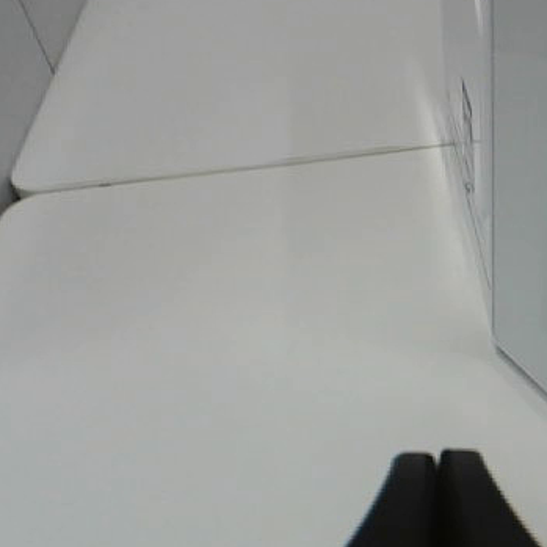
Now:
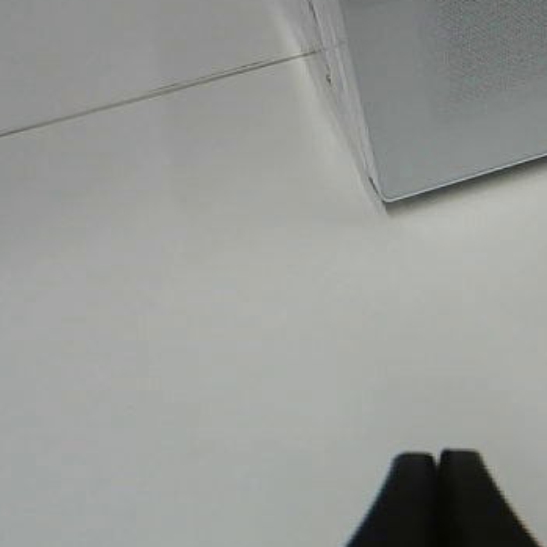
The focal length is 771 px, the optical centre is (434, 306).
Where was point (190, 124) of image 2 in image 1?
[311, 207]
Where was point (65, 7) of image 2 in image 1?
[202, 43]
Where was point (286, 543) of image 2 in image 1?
out of view
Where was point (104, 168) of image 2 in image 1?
[215, 244]
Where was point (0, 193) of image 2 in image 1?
[105, 254]
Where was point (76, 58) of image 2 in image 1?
[205, 106]
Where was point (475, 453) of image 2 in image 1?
on the gripper
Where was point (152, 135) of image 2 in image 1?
[270, 213]
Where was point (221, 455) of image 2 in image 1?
out of view
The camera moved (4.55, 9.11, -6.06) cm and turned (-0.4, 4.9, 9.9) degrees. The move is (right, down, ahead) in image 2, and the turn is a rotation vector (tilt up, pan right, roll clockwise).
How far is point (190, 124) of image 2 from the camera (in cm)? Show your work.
In image 1: (311, 207)
Lens distortion: small
Corrected for the turn = (311, 207) rotated by (0.4, -4.9, -9.9) degrees = (226, 228)
Parallax in y = 228 − 124 = 104 px
Pixels from centre = 228 − 306 = -78 px
Depth = (focal length × move down − pixels from centre × move ahead) ÷ parallax = (771 × 9.11 − (-78) × (-6.06)) ÷ 104 = (7023.81 − 472.68) ÷ 104 = 6551.13 ÷ 104 = 63.0 cm
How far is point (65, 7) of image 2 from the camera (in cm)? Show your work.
In image 1: (202, 43)
Lens distortion: small
Corrected for the turn = (202, 43) rotated by (0.4, -4.9, -9.9) degrees = (83, 79)
Parallax in y = 79 − 7 = 72 px
Pixels from centre = 79 − 306 = -227 px
Depth = (focal length × move down − pixels from centre × move ahead) ÷ parallax = (771 × 9.11 − (-227) × (-6.06)) ÷ 72 = (7023.81 − 1375.62) ÷ 72 = 5648.19 ÷ 72 = 78.4 cm
